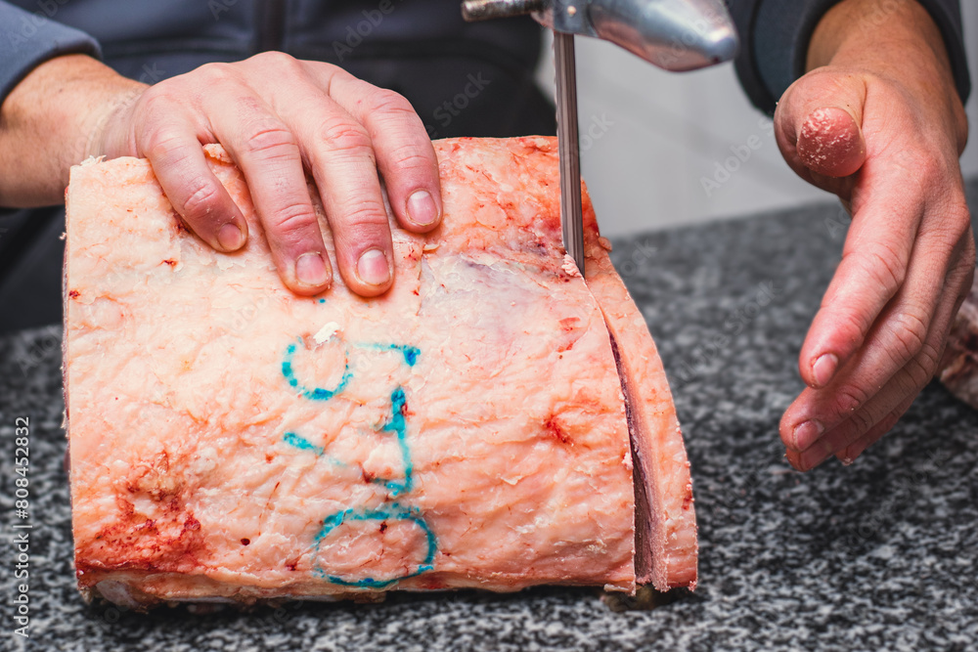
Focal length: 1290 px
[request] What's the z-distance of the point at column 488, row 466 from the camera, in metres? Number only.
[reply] 0.612
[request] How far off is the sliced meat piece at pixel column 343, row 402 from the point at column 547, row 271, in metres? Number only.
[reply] 0.125
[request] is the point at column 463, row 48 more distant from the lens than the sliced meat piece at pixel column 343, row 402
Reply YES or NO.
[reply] YES
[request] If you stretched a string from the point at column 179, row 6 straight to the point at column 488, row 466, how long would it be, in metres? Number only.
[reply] 0.379
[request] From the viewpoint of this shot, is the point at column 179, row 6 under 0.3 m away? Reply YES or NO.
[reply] NO
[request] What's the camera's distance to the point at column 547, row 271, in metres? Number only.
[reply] 0.652
